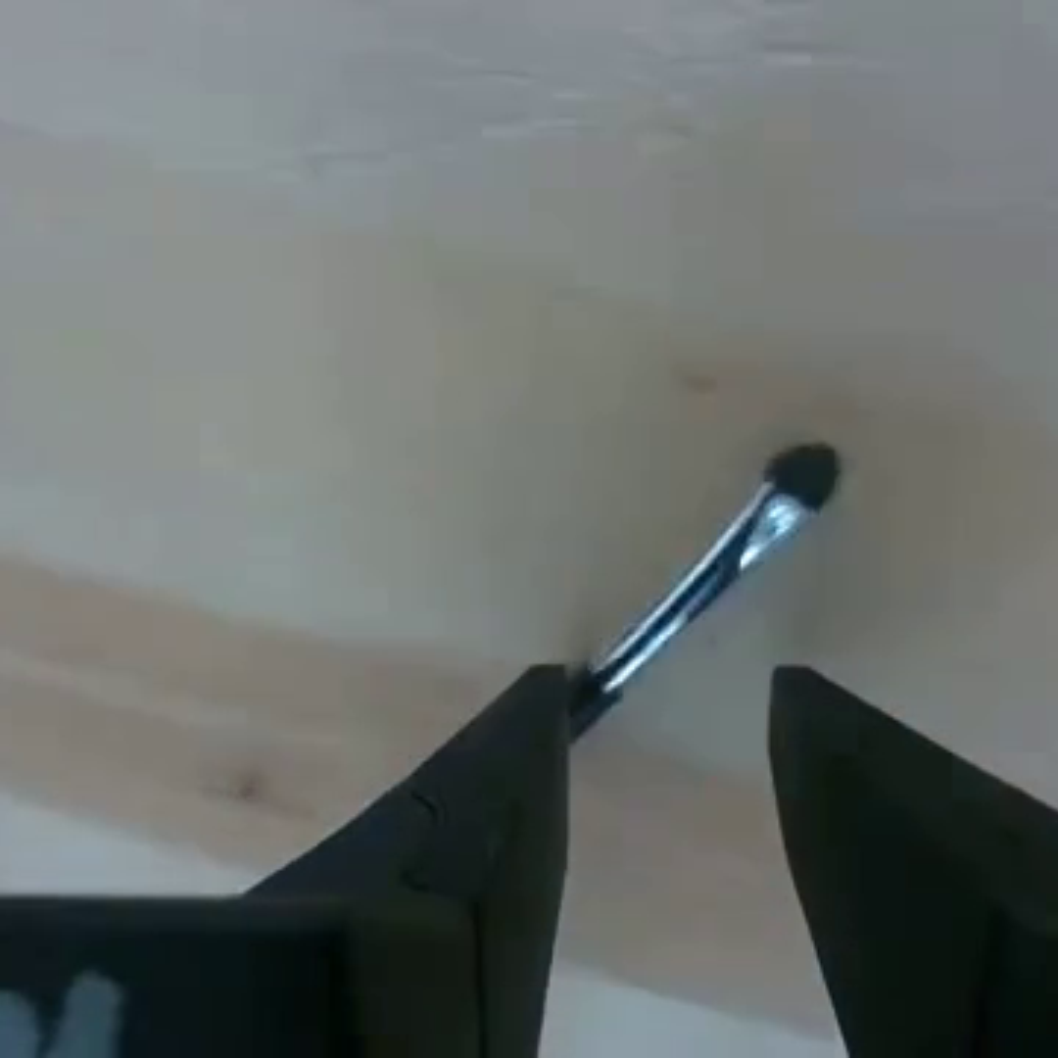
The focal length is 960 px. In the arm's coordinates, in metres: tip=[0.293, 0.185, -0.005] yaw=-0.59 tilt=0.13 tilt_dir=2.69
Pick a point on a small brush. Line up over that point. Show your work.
Small brush: at (739, 559)
Where the gripper would land: (673, 672)
Gap right in the picture: about 0.007 m
Gap up in the picture: about 0.014 m
Picture right, in the arm's axes = (cos(yaw), sin(yaw)) = (cos(-0.59), sin(-0.59)) = (0.831, -0.556)
Picture up, in the arm's axes = (-sin(yaw), cos(yaw)) = (0.556, 0.831)
Move = gap right * picture right + gap up * picture up = 0.007 * (0.831, -0.556) + 0.014 * (0.556, 0.831) = (0.014, 0.008) m
New position = tip + move = (0.293, 0.185) + (0.014, 0.008) = (0.307, 0.193) m
Length of the move = sqrt(0.014^2 + 0.008^2) = 0.016 m
Lined up before the move (within 0.02 m)? 0.016 < 0.02, so yes
